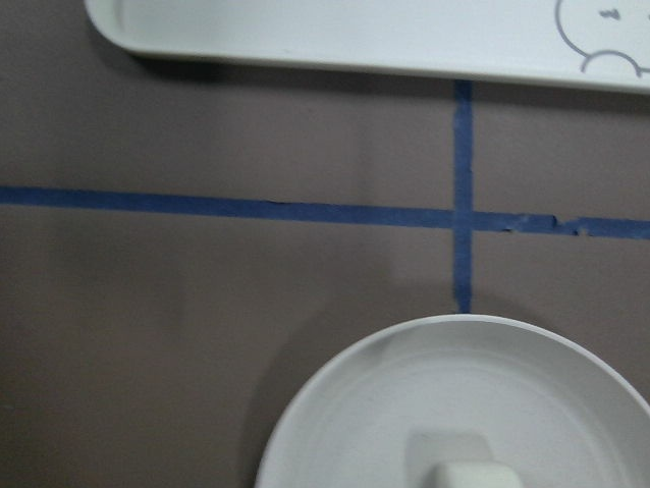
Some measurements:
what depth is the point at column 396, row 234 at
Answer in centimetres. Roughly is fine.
about 25 centimetres
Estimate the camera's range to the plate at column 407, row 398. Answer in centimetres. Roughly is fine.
about 24 centimetres
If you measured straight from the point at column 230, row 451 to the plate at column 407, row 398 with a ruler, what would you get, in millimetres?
about 94 millimetres
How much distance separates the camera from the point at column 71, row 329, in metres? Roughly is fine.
about 0.25 metres
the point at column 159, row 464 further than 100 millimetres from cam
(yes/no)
yes
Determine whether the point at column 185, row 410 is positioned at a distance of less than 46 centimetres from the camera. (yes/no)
yes
